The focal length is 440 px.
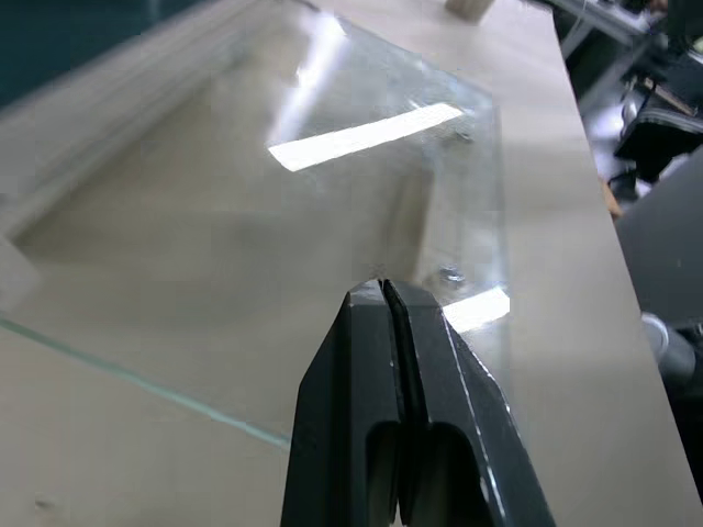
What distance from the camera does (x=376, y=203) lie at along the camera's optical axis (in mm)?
236

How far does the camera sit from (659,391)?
0.235m

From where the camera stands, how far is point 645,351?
0.252 meters

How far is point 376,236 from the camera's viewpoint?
22.1cm

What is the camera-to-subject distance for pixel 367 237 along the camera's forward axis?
0.719 feet

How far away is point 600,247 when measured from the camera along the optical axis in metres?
0.305

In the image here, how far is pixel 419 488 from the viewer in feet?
0.206

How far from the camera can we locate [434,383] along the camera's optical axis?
0.203ft

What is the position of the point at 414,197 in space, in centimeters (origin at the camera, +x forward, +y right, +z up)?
(25.0, 3.7, 4.0)

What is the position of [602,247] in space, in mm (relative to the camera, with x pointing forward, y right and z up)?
(307, 180, 13)

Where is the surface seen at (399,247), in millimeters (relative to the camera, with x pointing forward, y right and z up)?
(221, 24, 9)

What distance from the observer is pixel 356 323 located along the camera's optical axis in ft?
0.233
